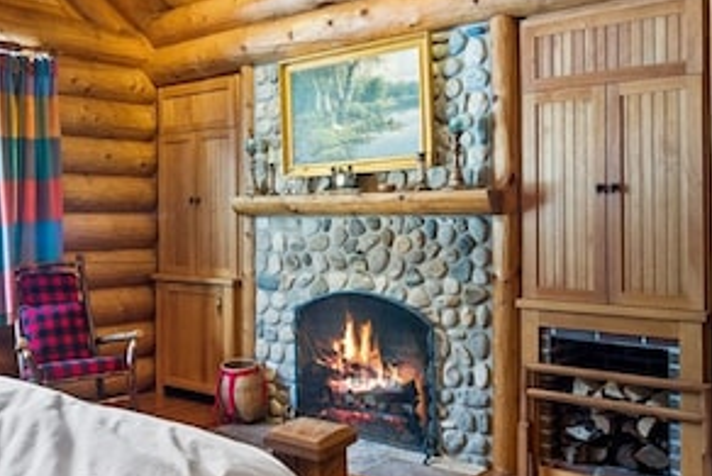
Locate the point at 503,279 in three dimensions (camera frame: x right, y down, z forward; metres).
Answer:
(0.71, 0.21, 4.02)

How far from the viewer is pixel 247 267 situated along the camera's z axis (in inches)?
195

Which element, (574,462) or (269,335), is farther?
(269,335)

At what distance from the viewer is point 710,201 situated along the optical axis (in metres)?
3.54

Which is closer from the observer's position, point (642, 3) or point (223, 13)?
point (642, 3)

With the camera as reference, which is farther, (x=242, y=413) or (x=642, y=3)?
(x=242, y=413)

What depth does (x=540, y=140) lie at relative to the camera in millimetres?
3943

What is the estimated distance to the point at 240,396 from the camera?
182 inches

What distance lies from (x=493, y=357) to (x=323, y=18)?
2.14 metres

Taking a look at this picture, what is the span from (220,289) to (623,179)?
259 cm

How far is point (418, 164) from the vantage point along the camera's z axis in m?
4.25

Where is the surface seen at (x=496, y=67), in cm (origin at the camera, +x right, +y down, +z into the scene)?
(68, -87, 400)

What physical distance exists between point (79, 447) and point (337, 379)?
3.19 m

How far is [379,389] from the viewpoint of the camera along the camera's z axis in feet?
14.7

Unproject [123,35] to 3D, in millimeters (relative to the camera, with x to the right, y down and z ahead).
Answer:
(-1661, -1444, 5081)

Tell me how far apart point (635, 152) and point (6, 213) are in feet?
11.1

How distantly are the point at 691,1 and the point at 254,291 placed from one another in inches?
113

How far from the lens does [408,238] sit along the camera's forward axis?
4.31 metres

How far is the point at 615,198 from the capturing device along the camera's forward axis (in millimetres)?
3763

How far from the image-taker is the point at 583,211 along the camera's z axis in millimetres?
3845

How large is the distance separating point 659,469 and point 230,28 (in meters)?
3.43
